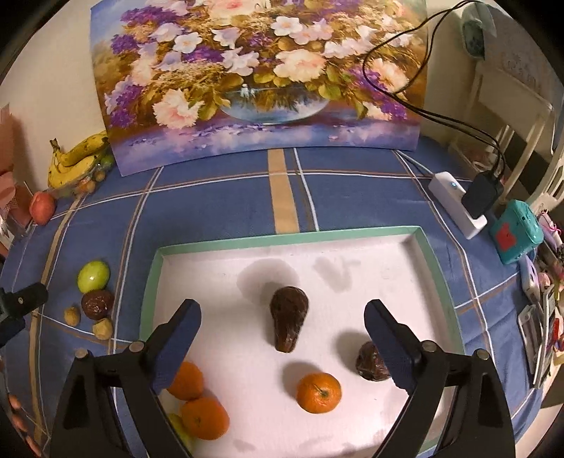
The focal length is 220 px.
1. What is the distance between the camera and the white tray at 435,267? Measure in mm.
186 millimeters
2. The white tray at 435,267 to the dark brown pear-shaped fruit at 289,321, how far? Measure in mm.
162 millimeters
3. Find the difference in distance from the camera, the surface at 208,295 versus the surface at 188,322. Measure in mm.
113 millimeters
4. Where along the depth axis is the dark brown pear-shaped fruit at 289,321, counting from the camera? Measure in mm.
163 millimeters
